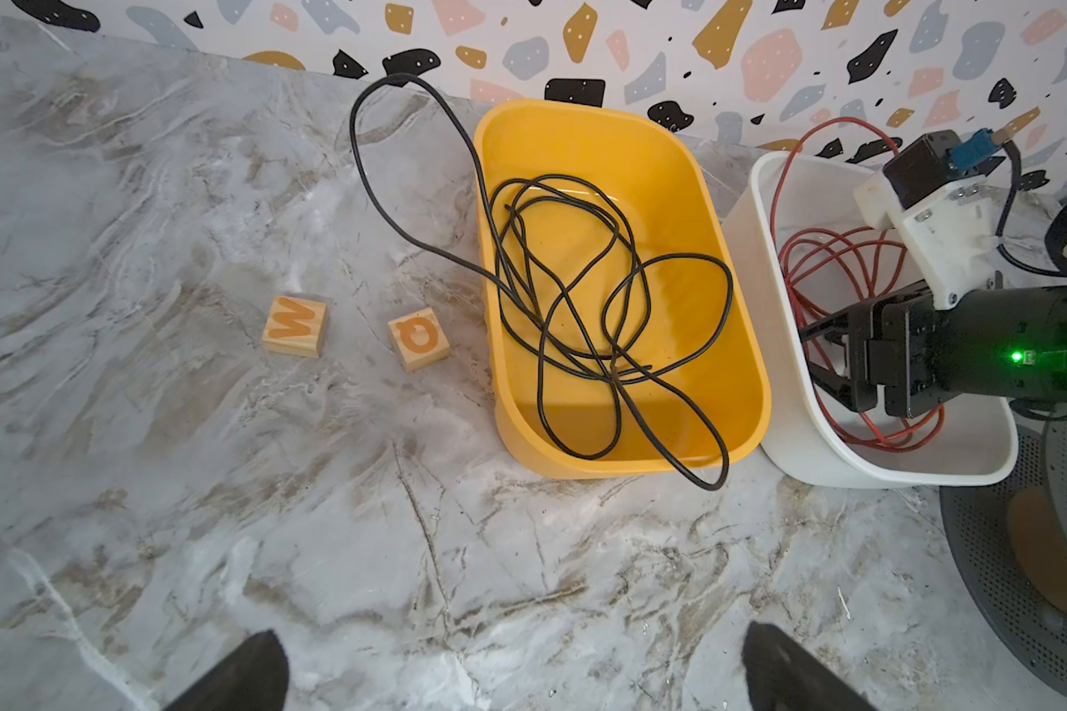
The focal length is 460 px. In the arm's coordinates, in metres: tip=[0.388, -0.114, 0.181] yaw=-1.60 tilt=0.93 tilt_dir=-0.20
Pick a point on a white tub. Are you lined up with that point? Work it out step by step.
White tub: pixel (786, 419)
Spot straight below the gripper: (441, 647)
Offset right in the image ~ 0.206 m
Offset up in the image ~ 0.119 m
Image right, in the arm's axes = (cos(yaw), sin(yaw)) = (cos(-1.60), sin(-1.60)) = (-0.029, -1.000)
Image up, in the arm's axes = (-sin(yaw), cos(yaw)) = (1.000, -0.029)
Move = offset right * image right + offset up * image up = 0.206 * (-0.029, -1.000) + 0.119 * (1.000, -0.029) = (0.113, -0.209) m
New position = tip + move = (0.388, -0.114) + (0.113, -0.209) = (0.501, -0.323) m
Length of the move = sqrt(0.113**2 + (-0.209)**2) = 0.238 m
Lined up (within 0.02 m)? 0.238 >= 0.02, so no
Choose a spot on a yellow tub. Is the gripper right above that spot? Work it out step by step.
Yellow tub: pixel (574, 467)
Spot straight below the gripper: (441, 647)
Offset right in the image ~ 0.054 m
Offset up in the image ~ 0.074 m
Image right, in the arm's axes = (cos(yaw), sin(yaw)) = (cos(-1.60), sin(-1.60)) = (-0.029, -1.000)
Image up, in the arm's axes = (-sin(yaw), cos(yaw)) = (1.000, -0.029)
Move = offset right * image right + offset up * image up = 0.054 * (-0.029, -1.000) + 0.074 * (1.000, -0.029) = (0.072, -0.056) m
New position = tip + move = (0.388, -0.114) + (0.072, -0.056) = (0.460, -0.170) m
Length of the move = sqrt(0.072**2 + (-0.056)**2) = 0.091 m
Lined up (within 0.02 m)? 0.091 >= 0.02, so no
